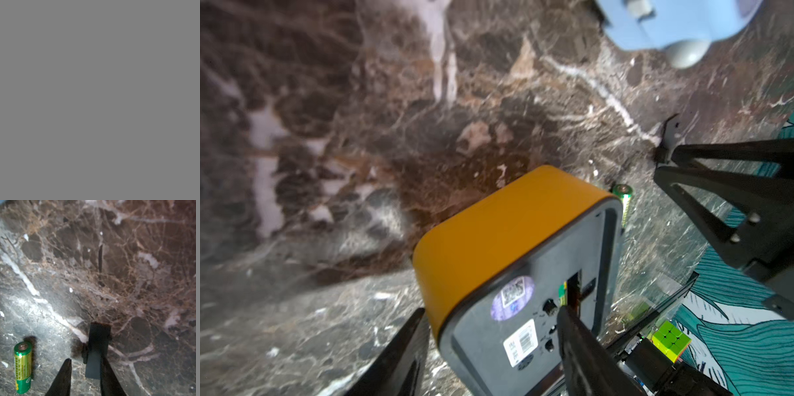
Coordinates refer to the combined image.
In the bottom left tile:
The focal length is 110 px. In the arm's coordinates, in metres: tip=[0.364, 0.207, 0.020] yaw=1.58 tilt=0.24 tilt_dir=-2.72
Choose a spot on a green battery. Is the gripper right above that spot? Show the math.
Green battery: at (23, 367)
Where the gripper would land: (85, 359)
Offset right in the picture ≈ -0.055 m
Offset up in the picture ≈ -0.005 m
Picture right, in the arm's axes = (cos(yaw), sin(yaw)) = (cos(1.58), sin(1.58)) = (-0.009, 1.000)
Picture up, in the arm's axes = (-sin(yaw), cos(yaw)) = (-1.000, -0.009)
Move = offset right * picture right + offset up * picture up = -0.055 * (-0.009, 1.000) + (-0.005) * (-1.000, -0.009) = (0.005, -0.055) m
New position = tip + move = (0.364, 0.207) + (0.005, -0.055) = (0.369, 0.152) m
Distance to move = sqrt(0.005^2 + (-0.055)^2) = 0.055 m
Lined up (within 0.02 m)? 0.055 >= 0.02, so no
